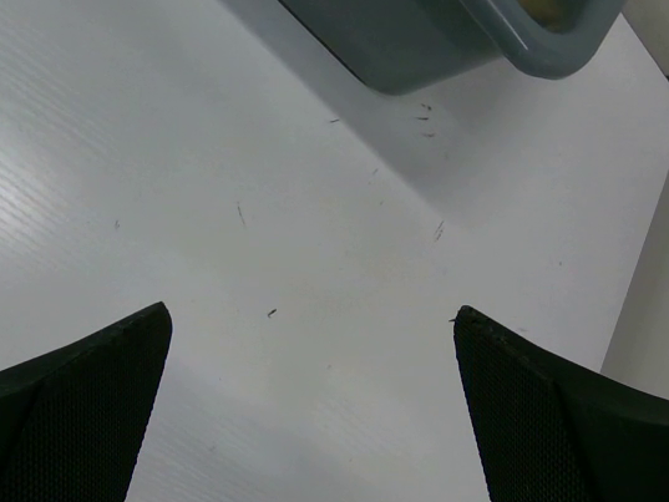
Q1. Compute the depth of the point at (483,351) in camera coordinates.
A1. Around 12.0 centimeters.

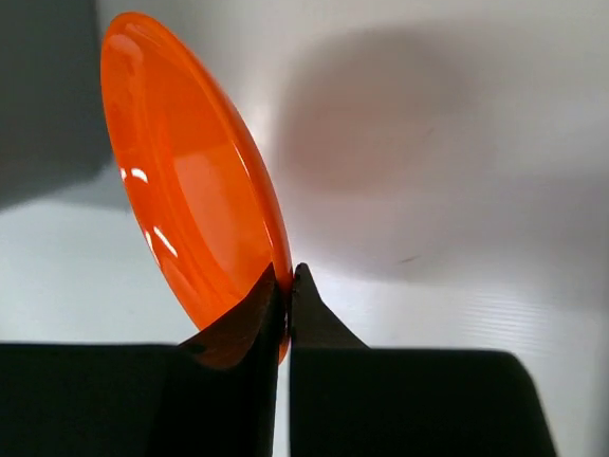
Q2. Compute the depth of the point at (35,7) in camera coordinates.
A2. Around 33.6 centimeters.

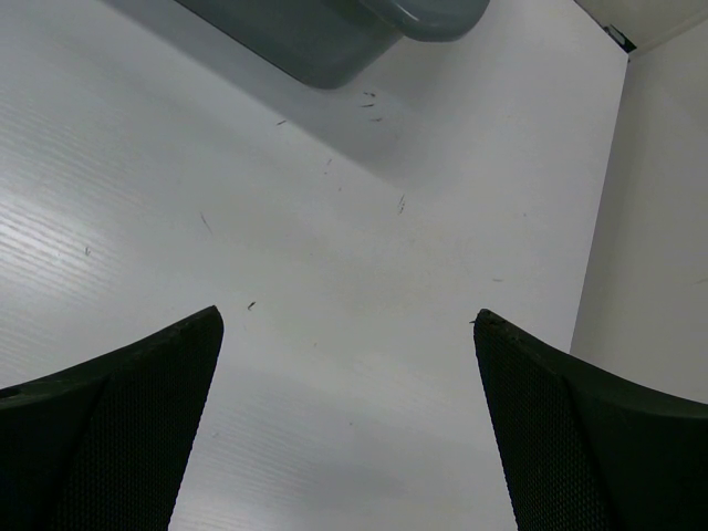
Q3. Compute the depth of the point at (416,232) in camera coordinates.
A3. Around 37.4 centimeters.

